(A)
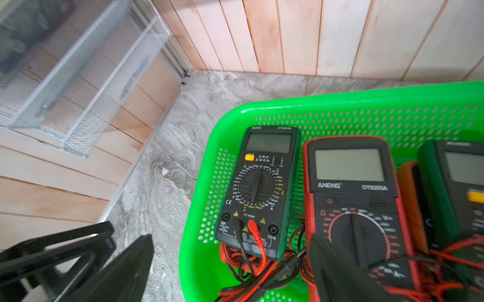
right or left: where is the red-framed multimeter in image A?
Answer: right
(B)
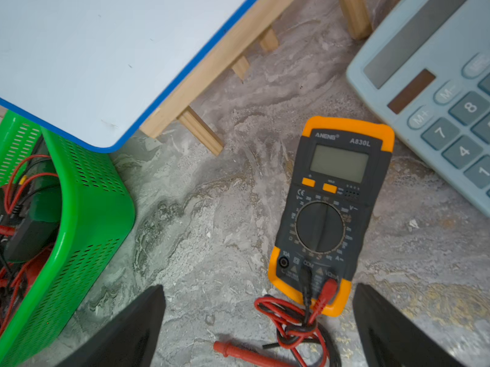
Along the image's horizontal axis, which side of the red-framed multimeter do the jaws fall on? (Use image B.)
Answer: left
